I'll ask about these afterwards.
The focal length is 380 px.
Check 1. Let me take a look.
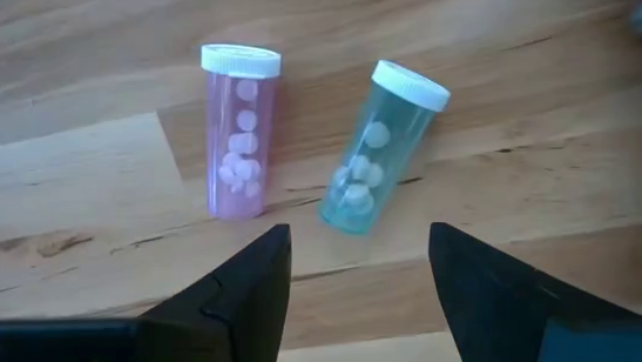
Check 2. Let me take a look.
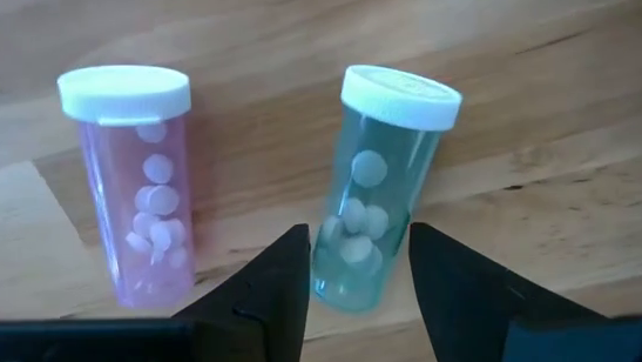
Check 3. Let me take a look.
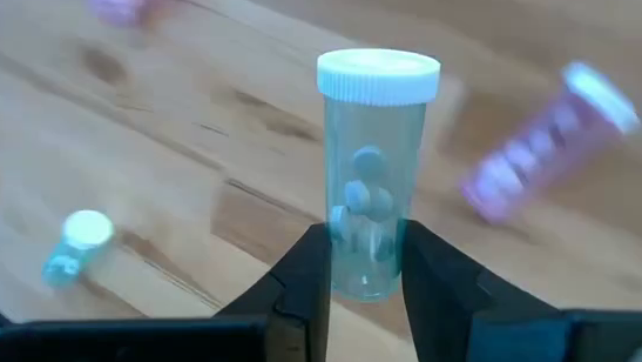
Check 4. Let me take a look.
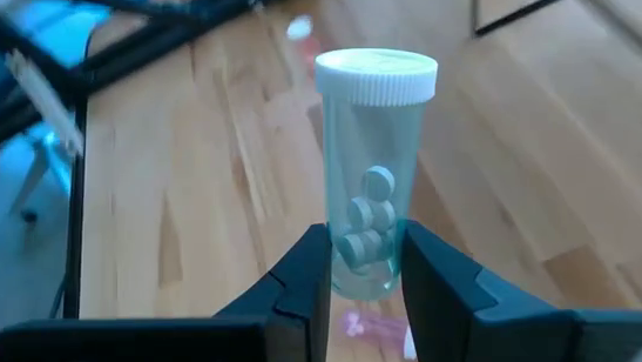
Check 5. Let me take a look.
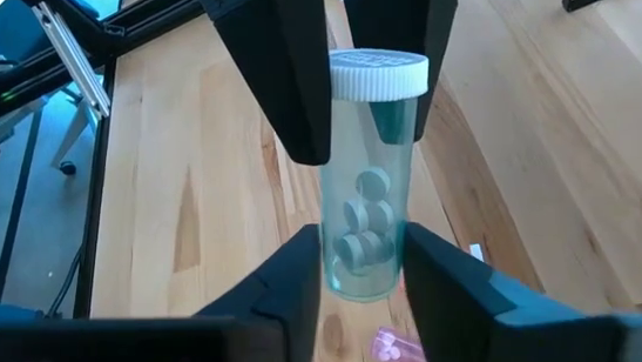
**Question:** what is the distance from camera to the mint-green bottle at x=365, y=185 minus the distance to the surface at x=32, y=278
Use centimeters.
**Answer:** around -148.9 cm

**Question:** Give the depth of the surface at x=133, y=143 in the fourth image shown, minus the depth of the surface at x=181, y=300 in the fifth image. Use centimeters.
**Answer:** 15.9 cm

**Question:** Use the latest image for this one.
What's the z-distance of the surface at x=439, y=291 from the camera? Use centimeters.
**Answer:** around 7.7 cm

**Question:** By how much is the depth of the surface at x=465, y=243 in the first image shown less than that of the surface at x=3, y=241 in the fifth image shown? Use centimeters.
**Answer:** 166.1 cm

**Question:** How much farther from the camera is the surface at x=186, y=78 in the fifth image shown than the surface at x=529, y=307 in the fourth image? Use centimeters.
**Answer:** 41.3 cm

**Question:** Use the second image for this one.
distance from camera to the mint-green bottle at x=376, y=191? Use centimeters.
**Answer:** around 9.4 cm

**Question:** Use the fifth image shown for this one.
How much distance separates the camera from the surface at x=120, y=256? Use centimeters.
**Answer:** around 39.8 cm

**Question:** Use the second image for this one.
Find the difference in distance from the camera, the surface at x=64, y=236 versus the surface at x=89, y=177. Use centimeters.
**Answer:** around 3.2 cm

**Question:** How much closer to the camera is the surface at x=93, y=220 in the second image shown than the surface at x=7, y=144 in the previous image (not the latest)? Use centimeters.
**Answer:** 50.4 cm

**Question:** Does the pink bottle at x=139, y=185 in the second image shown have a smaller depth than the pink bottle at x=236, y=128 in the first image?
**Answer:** yep

